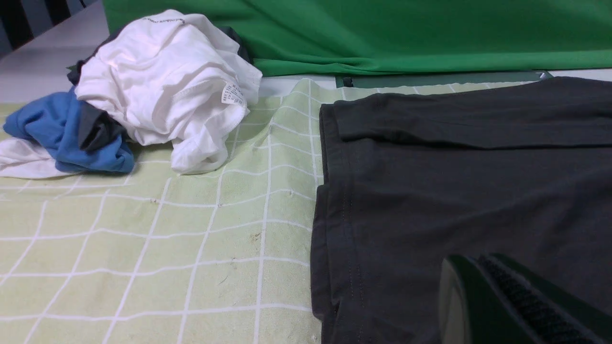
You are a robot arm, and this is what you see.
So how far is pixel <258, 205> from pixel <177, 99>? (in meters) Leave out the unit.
0.153

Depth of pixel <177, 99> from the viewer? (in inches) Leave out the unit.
17.3

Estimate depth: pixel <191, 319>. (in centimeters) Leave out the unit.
28.2

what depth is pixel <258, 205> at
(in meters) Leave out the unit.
0.371

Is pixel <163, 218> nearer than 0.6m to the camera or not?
Yep

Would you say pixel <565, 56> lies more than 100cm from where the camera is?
Nope

